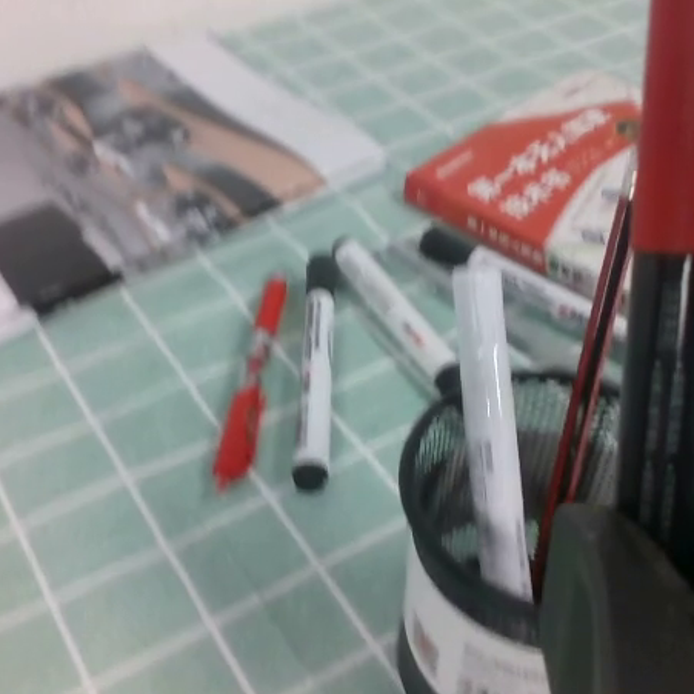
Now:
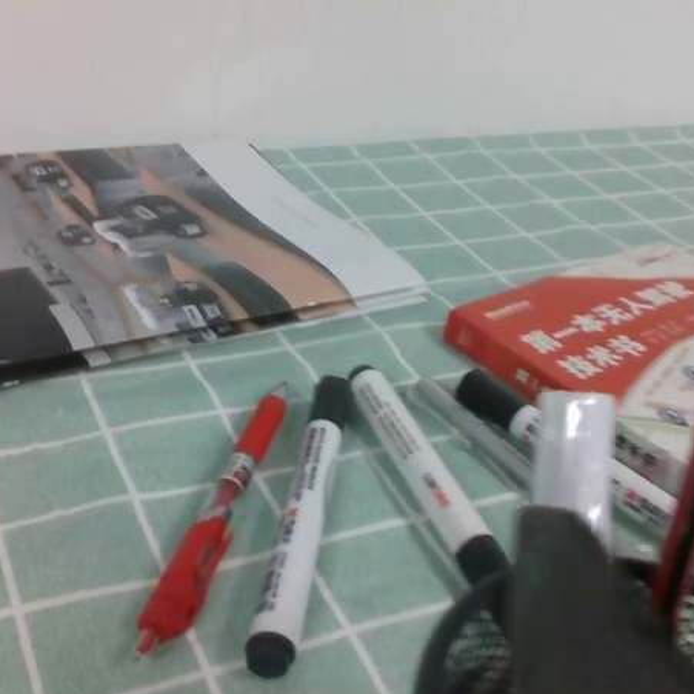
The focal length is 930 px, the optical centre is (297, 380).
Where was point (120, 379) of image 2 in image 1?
[152, 285]
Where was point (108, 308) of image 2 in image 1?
[127, 226]
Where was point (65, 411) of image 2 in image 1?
[116, 320]
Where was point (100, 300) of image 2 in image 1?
[119, 220]
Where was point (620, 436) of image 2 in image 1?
[553, 262]
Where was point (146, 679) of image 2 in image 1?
[227, 506]
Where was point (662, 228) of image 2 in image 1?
[587, 49]
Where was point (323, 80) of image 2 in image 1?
out of view
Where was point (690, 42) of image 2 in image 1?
out of view
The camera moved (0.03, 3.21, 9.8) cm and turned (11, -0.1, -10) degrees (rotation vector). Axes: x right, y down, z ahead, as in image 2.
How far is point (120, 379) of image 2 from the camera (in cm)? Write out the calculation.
Same point in image 1: (152, 285)
Lens distortion: small
With the camera's turn undone = (152, 285) rotated by (-11, 0.1, 10) degrees = (157, 440)
Shift in y = 440 - 379 = 61 px
Pixels from centre = 440 - 380 = 60 px
Depth = (focal length * move down - pixels from centre * move ahead) / shift = (930 * 3.21 - 60 * 9.8) / 61 = (2985.3 - 588) / 61 = 2397.3 / 61 = 39.3 cm
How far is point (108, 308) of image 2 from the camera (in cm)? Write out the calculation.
Same point in image 1: (127, 226)
Lens distortion: small
With the camera's turn undone = (127, 226) rotated by (-11, 0.1, 10) degrees = (145, 379)
Shift in y = 379 - 308 = 71 px
Pixels from centre = 379 - 380 = -1 px
Depth = (focal length * move down - pixels from centre * move ahead) / shift = (930 * 3.21 - (-1) * 9.8) / 71 = (2985.3 - (-9.8)) / 71 = 2995.1 / 71 = 42.2 cm
